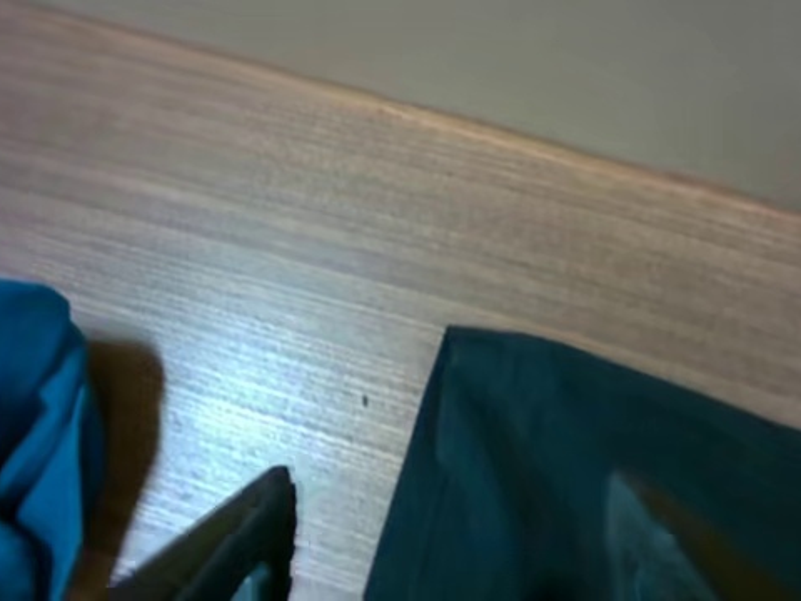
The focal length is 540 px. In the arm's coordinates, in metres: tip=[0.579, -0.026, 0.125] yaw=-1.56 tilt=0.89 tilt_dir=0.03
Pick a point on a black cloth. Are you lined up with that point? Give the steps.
Black cloth: at (546, 419)
Spot straight below the gripper: (460, 526)
Offset right in the picture: about 0.035 m
Offset up in the picture: about 0.042 m
Picture right, in the arm's axes = (cos(yaw), sin(yaw)) = (cos(-1.56), sin(-1.56)) = (0.011, -1.000)
Picture up, in the arm's axes = (-sin(yaw), cos(yaw)) = (1.000, 0.011)
Move = offset right * picture right + offset up * picture up = 0.035 * (0.011, -1.000) + 0.042 * (1.000, 0.011) = (0.042, -0.035) m
Goal = tip + move = (0.579, -0.026) + (0.042, -0.035) = (0.621, -0.061) m
Length of the move = sqrt(0.042^2 + (-0.035)^2) = 0.055 m
Lined up (within 0.02 m)? 0.055 >= 0.02, so no
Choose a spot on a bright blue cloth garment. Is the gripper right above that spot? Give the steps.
Bright blue cloth garment: at (12, 434)
Spot straight below the gripper: (460, 526)
Offset right in the picture: about -0.166 m
Offset up in the picture: about 0.028 m
Picture right, in the arm's axes = (cos(yaw), sin(yaw)) = (cos(-1.56), sin(-1.56)) = (0.011, -1.000)
Picture up, in the arm's axes = (-sin(yaw), cos(yaw)) = (1.000, 0.011)
Move = offset right * picture right + offset up * picture up = -0.166 * (0.011, -1.000) + 0.028 * (1.000, 0.011) = (0.026, 0.166) m
Goal = tip + move = (0.579, -0.026) + (0.026, 0.166) = (0.605, 0.140) m
Length of the move = sqrt(0.026^2 + 0.166^2) = 0.168 m
Lined up (within 0.02 m)? 0.168 >= 0.02, so no
